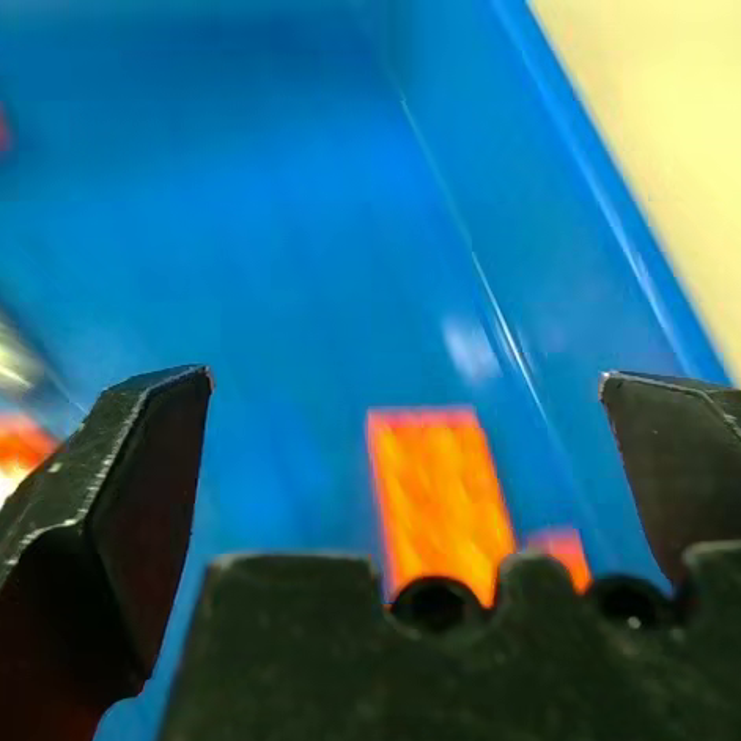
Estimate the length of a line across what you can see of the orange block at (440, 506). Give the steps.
True span ≈ 3.0 cm
Opposite edges: (381, 515), (503, 497)
Span in pixels = √((503 - 381)² + (515 - 497)²) = 123 px
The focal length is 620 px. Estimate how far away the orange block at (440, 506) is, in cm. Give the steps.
Distance = focal length · true span / span in pixels = 620 · 3.0 / 123 = 15.1 cm
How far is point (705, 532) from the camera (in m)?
0.074
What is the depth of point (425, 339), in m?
0.181
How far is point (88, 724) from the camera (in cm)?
6.3
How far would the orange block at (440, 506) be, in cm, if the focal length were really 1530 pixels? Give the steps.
Distance = focal length · true span / span in pixels = 1530 · 3.0 / 123 = 37.3 cm
